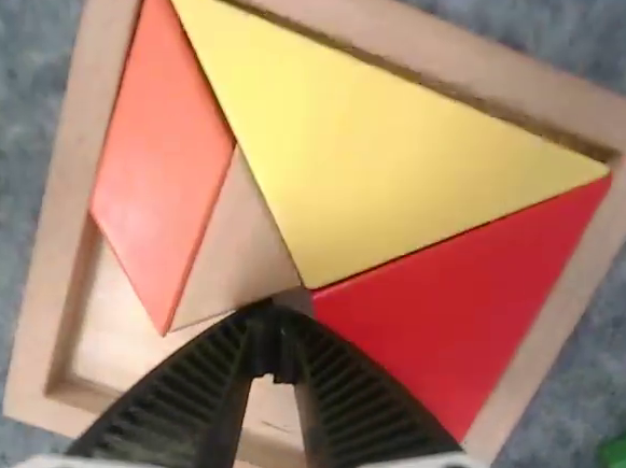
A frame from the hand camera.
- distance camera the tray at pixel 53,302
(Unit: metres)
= 0.117
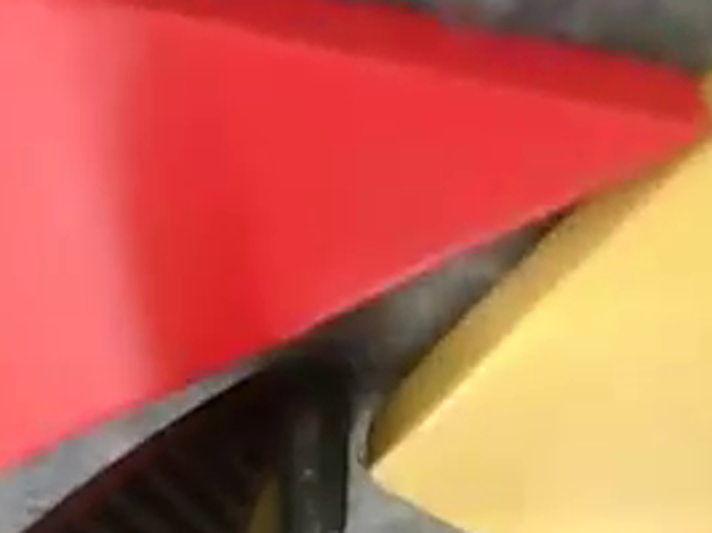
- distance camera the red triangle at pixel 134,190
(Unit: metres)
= 0.093
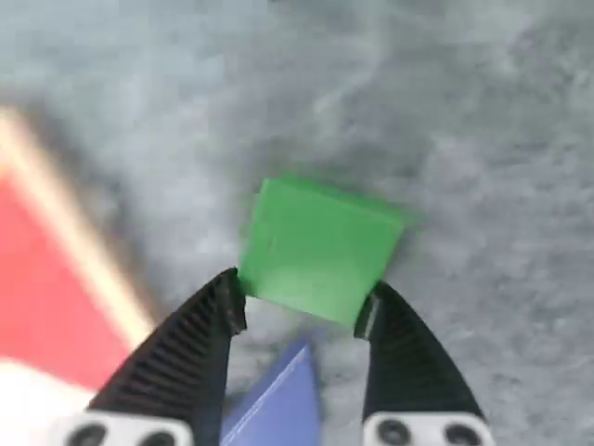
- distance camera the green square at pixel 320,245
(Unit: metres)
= 0.108
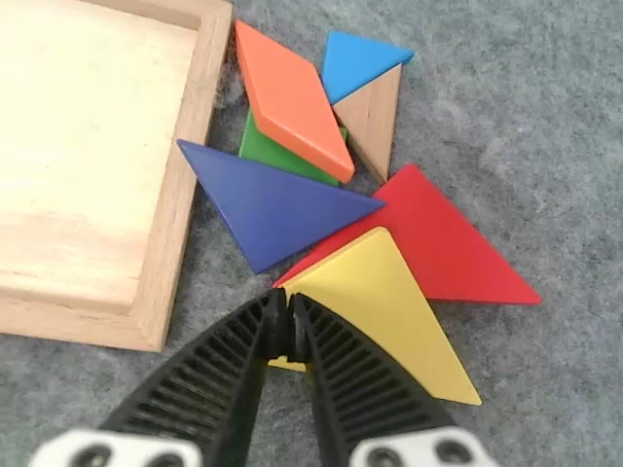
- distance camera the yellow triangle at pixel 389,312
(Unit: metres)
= 0.138
